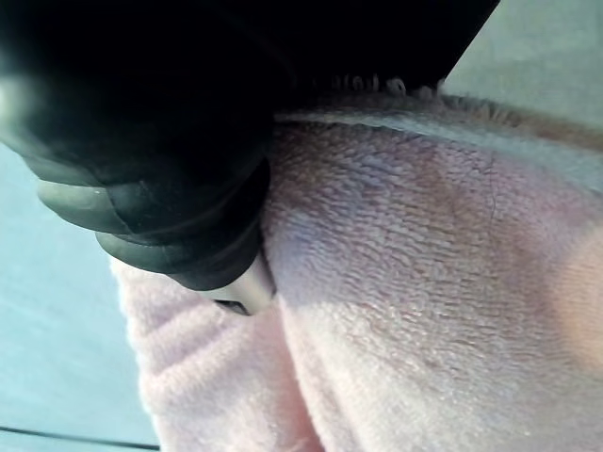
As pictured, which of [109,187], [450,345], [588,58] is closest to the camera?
[109,187]

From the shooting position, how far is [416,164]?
0.065 meters

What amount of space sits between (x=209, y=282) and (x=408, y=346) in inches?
1.94

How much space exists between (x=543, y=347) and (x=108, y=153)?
0.101 m

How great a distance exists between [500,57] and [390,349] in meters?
0.098

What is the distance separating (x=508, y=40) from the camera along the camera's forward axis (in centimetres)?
9.0

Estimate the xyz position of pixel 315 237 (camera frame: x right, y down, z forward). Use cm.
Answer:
(0.6, 0.0, 6.6)

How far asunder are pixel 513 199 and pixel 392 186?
34 mm

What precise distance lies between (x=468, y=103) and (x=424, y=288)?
0.158ft

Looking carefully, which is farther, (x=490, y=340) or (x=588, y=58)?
(x=588, y=58)

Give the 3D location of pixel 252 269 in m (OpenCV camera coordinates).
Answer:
(-0.009, 0.008, 0.069)

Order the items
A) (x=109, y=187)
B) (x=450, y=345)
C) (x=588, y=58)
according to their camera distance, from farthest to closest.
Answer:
1. (x=588, y=58)
2. (x=450, y=345)
3. (x=109, y=187)

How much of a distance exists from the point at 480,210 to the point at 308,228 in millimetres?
41

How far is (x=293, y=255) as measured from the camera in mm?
70

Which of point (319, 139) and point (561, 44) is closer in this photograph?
point (319, 139)

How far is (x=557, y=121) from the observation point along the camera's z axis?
74 millimetres

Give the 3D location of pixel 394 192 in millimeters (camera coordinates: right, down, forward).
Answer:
(23, -10, 63)

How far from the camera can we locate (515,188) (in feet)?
0.235

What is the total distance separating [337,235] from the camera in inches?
2.56

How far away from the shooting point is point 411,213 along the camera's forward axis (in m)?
0.064

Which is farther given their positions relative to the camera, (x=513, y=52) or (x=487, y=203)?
(x=513, y=52)

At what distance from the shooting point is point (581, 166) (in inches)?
2.89

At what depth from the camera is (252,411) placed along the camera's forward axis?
3.87 inches
